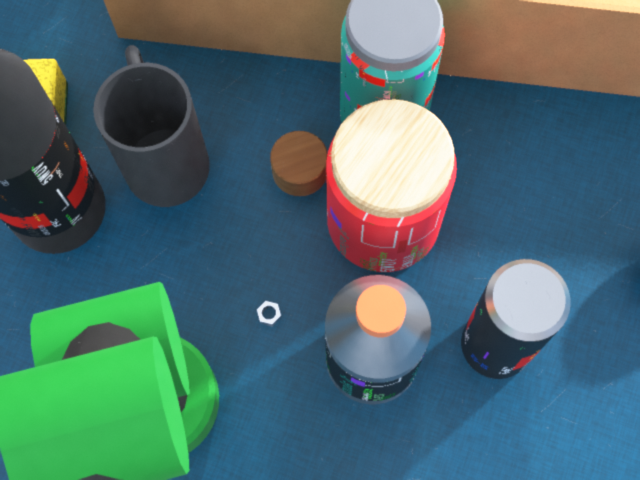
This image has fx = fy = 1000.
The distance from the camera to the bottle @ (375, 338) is 622 mm.
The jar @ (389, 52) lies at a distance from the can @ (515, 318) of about 192 mm.
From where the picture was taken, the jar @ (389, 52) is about 662 mm away.
